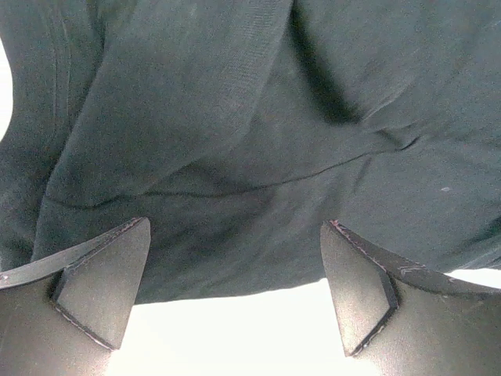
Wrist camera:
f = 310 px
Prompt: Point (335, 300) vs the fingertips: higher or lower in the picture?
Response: Lower

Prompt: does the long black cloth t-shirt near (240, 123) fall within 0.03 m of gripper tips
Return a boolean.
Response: False

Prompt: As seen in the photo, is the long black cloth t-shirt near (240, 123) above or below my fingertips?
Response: Above

